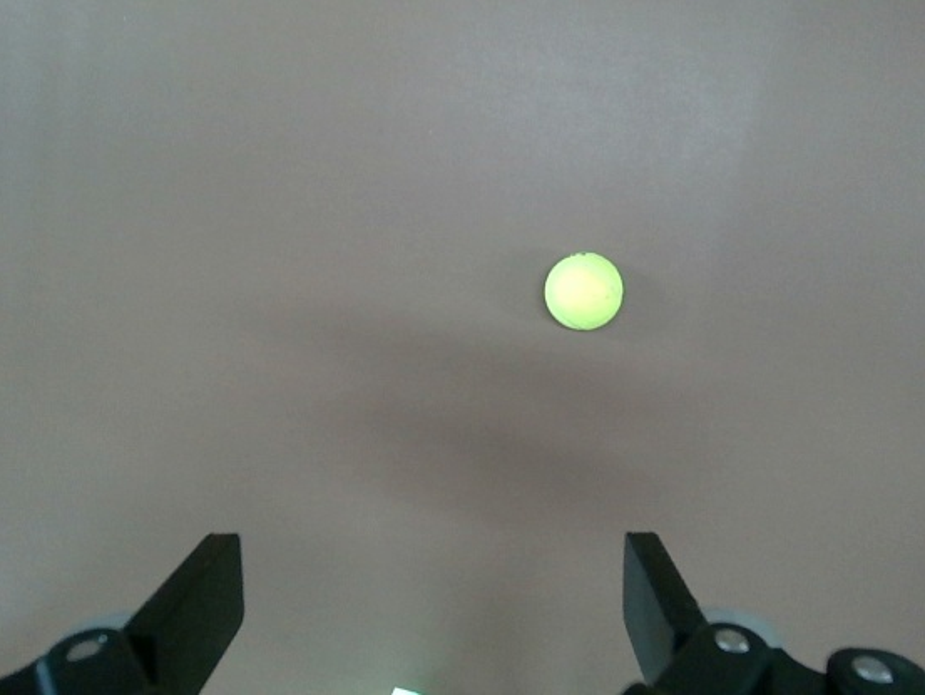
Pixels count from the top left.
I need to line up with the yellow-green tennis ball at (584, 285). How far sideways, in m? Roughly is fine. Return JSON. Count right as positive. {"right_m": 0.10}
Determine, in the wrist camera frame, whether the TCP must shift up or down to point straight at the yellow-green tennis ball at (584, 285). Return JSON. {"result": "up"}
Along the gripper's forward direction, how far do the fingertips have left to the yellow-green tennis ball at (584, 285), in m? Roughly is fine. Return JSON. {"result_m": 0.38}
